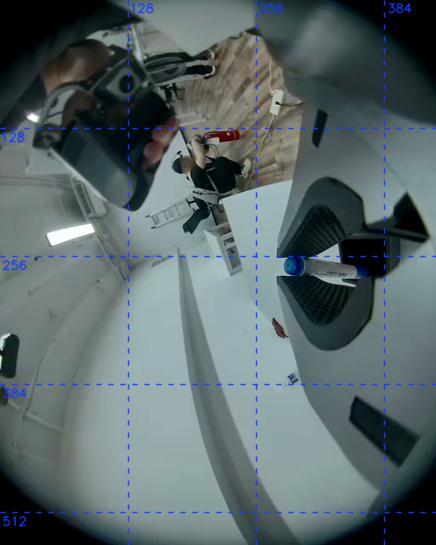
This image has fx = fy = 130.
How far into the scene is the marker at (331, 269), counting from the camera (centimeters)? Around 11 cm
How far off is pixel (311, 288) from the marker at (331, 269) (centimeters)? Around 5 cm
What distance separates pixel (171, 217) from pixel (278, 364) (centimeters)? Around 349 cm
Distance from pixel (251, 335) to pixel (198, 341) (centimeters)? Around 43 cm
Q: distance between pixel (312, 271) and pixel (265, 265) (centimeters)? Around 57 cm
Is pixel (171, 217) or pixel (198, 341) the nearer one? Pixel (198, 341)
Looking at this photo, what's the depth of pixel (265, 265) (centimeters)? Around 64 cm
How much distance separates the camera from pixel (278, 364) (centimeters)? Around 65 cm
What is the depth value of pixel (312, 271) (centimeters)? Around 10 cm
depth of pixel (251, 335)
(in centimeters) Around 89 cm
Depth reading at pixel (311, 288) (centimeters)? Around 9 cm
